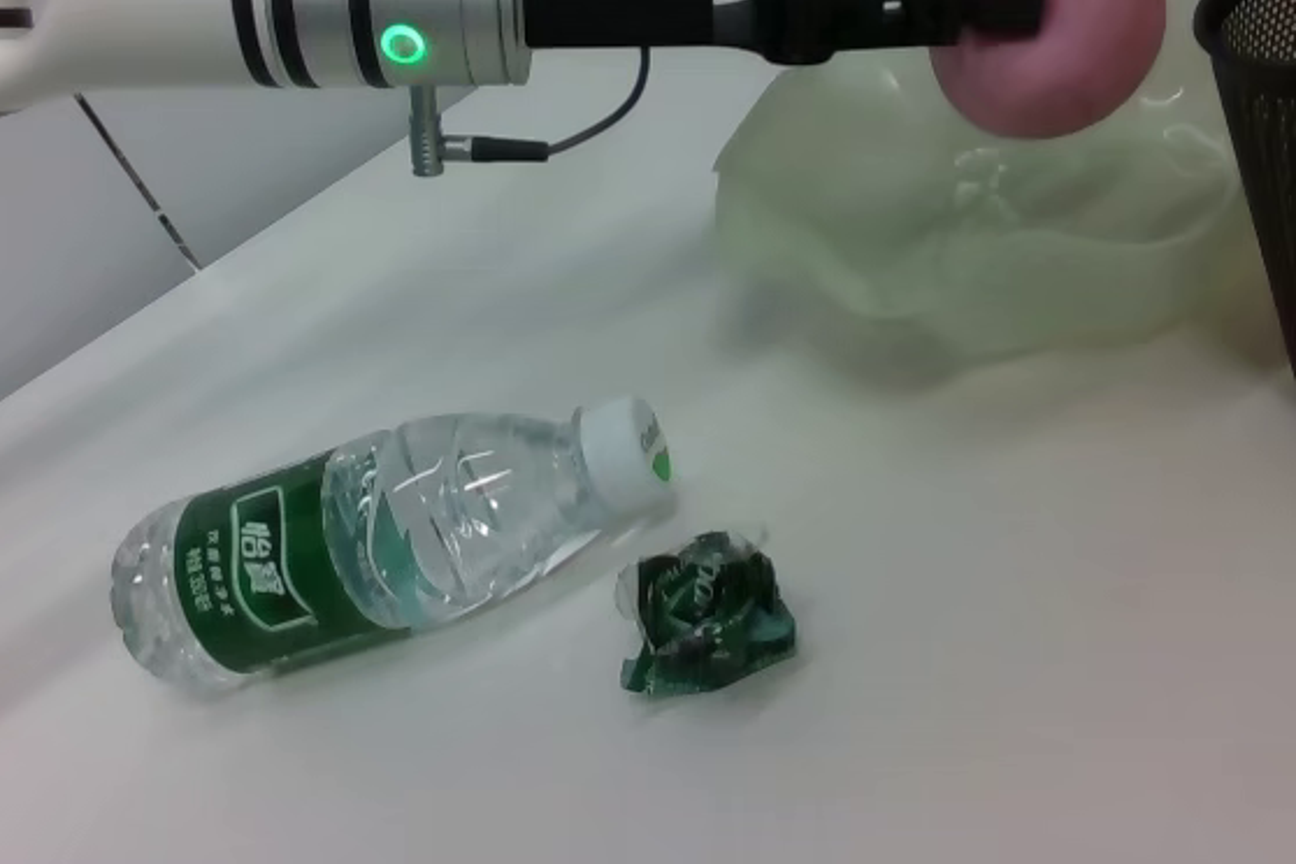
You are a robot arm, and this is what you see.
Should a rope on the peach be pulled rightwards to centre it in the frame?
no
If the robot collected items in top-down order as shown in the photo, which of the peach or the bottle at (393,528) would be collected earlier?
the peach
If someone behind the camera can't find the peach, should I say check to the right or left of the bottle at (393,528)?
right
